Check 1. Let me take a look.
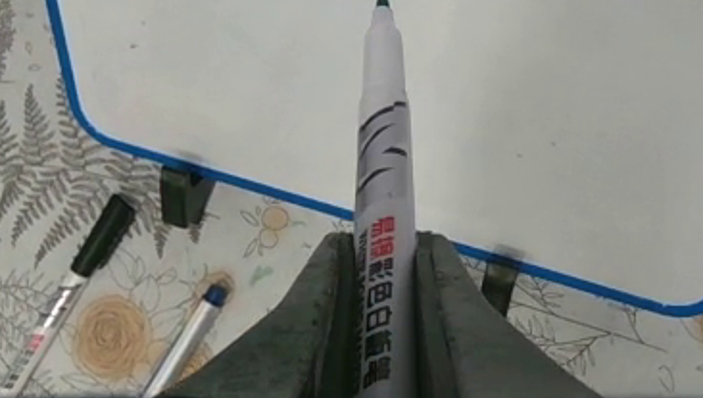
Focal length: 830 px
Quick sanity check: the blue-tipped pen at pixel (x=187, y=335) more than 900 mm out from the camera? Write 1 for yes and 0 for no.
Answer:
0
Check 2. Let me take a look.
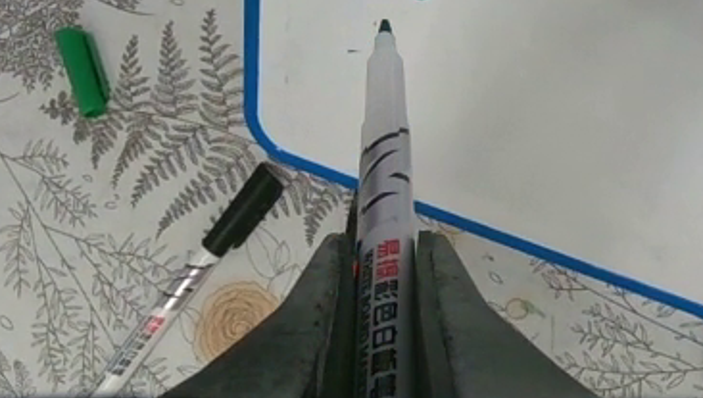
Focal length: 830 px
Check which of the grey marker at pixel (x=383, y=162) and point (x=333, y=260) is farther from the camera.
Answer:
grey marker at pixel (x=383, y=162)
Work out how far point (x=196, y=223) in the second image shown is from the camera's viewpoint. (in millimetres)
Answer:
359
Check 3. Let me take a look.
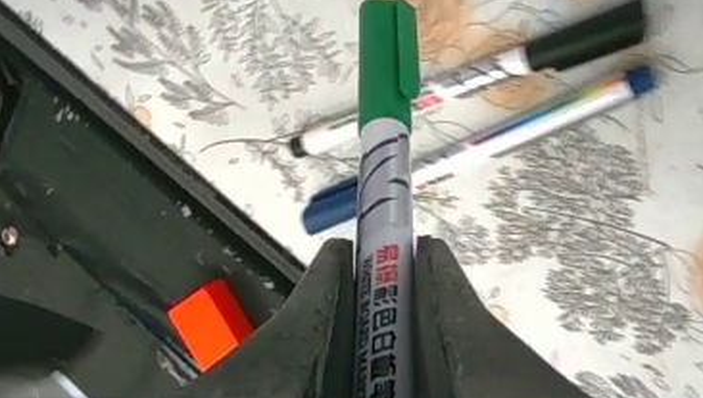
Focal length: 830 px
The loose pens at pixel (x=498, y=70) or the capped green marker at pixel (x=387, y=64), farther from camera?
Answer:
loose pens
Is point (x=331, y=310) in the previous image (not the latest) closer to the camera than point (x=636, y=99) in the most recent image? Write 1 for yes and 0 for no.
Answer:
1
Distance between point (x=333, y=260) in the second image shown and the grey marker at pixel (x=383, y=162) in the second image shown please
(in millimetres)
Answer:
35
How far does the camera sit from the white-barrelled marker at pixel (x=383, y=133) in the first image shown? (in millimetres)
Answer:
150
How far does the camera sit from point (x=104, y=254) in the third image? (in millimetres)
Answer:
392
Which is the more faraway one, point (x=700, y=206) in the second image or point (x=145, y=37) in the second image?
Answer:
point (x=145, y=37) in the second image
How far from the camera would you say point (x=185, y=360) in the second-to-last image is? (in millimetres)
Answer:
353
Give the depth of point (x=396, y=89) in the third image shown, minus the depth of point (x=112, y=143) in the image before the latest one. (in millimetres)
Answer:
-202
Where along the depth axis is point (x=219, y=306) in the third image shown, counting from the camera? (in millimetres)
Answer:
353
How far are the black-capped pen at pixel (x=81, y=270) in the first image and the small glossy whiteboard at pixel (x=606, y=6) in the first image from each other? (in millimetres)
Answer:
275
